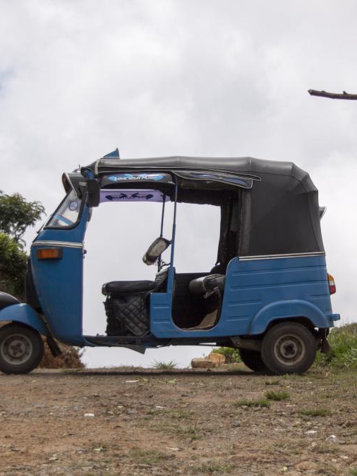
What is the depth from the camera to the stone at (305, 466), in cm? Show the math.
Edge pixels: (295, 466), (317, 466)
Actual size parallel to the image plane ≈ 14.1 cm
Size in the image = 317 − 295 = 22 px
Focal length ≈ 790 px
Depth = focal length × actual size / size in the image = 790 × 14.1 / 22 = 506.3 cm
